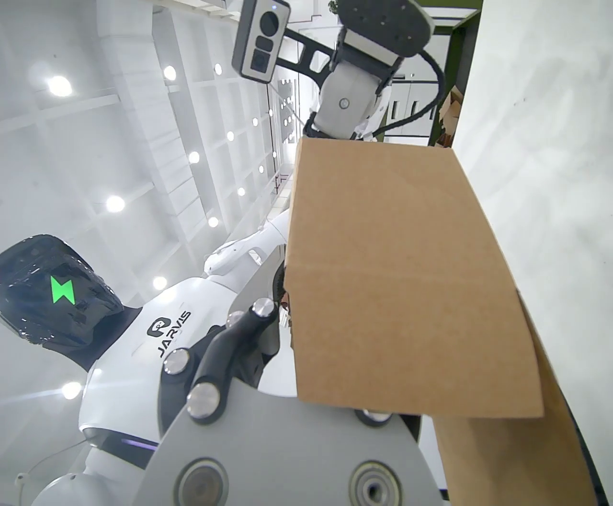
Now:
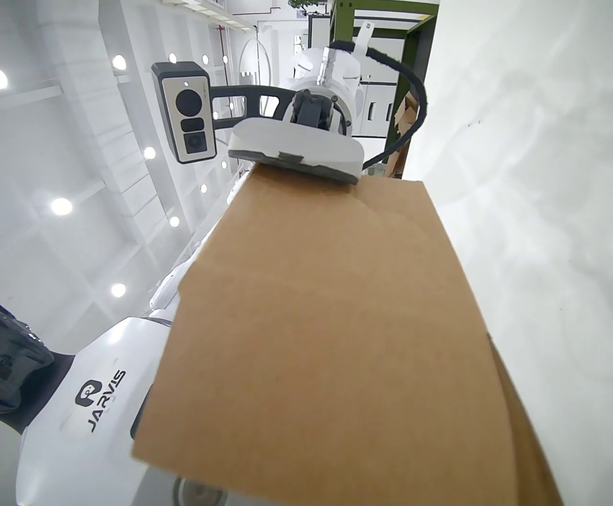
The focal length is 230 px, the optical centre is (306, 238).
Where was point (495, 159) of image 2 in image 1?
[539, 130]
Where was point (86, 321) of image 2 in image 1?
hidden
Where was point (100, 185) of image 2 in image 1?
[149, 186]
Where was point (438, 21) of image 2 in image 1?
[482, 16]
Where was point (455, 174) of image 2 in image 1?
[499, 150]
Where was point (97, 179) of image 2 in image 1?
[147, 181]
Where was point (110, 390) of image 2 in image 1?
[178, 325]
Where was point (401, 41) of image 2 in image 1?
[447, 37]
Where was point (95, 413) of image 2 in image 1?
[164, 342]
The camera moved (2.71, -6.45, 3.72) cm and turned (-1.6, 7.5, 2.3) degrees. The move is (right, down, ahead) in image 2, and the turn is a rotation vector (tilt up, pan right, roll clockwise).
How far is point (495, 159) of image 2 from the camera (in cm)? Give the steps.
Same point in image 1: (539, 130)
Lens distortion: too large to triangulate
Depth: about 27.2 cm
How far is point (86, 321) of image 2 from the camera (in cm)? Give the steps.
Same point in image 1: hidden, so can't triangulate
Depth: about 315.9 cm
